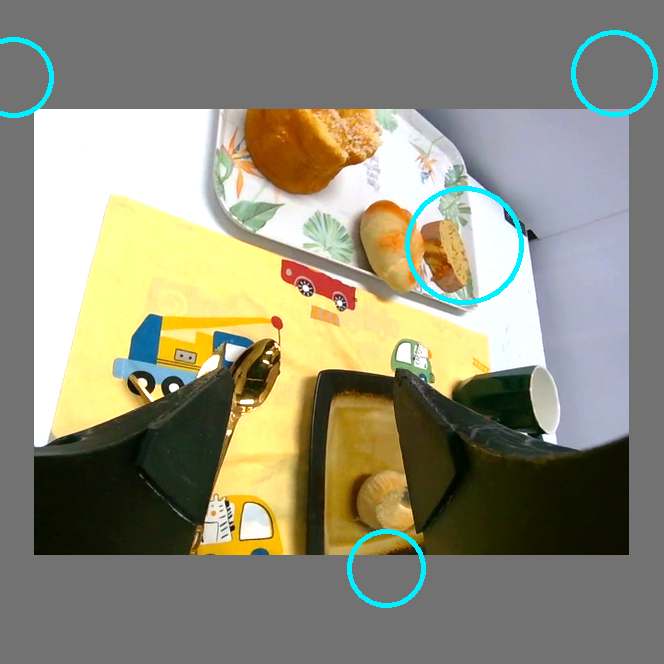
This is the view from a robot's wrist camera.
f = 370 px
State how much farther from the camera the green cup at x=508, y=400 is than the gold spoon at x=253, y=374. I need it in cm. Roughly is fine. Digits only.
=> 15
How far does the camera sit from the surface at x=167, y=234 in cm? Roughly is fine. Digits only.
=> 30
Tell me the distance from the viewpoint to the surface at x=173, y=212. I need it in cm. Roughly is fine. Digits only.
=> 30
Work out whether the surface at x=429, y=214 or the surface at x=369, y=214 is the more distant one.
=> surface at x=429, y=214
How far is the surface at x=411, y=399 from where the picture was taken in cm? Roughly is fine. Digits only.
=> 12
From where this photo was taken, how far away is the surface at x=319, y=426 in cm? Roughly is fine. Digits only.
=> 33
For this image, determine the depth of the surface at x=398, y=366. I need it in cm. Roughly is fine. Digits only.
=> 45
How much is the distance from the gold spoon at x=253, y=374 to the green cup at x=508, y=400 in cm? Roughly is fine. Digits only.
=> 33
